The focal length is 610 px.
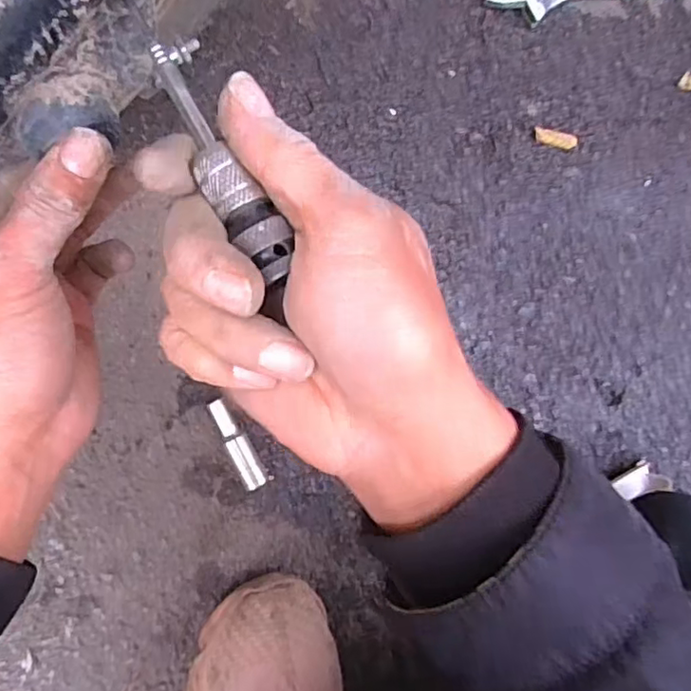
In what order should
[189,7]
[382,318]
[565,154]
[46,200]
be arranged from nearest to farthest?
[382,318], [46,200], [189,7], [565,154]

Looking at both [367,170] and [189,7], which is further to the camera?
[367,170]

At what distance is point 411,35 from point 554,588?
48.5 centimetres

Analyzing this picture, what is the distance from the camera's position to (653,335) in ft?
1.894

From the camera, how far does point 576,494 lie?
0.206 meters

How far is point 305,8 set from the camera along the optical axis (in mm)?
512

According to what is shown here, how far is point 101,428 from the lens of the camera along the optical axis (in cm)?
49.0

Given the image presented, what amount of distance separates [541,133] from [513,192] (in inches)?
2.34

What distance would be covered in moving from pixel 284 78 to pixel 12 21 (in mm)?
360

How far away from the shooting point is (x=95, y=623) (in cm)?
48.9

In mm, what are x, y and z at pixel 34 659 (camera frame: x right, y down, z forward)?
(-247, 249, 484)

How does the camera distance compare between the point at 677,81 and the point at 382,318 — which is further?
the point at 677,81

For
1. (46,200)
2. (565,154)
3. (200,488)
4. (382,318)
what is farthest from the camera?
(565,154)

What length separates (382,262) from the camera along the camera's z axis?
17.9cm

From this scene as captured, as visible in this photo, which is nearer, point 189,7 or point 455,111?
point 189,7

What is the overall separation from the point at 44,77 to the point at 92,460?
346 millimetres

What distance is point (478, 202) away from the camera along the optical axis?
54.5cm

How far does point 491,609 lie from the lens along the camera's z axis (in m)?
0.196

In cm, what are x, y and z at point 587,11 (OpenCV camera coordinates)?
(22.4, -31.0, 55.8)

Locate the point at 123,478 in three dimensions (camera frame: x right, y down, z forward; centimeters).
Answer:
(-18.2, 10.9, 49.4)

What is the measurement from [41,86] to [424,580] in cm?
22.8

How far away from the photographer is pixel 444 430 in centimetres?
19.5

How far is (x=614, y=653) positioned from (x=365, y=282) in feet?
0.461
